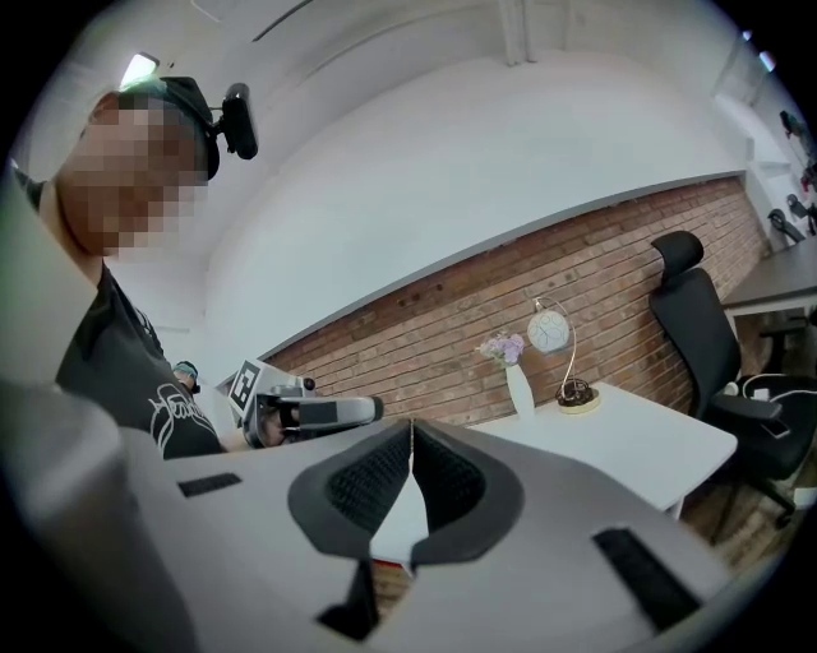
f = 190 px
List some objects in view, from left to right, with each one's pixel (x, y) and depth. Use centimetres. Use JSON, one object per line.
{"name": "purple flower", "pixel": [506, 350], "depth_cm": 61.1}
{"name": "white vase", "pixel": [520, 389], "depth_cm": 61.8}

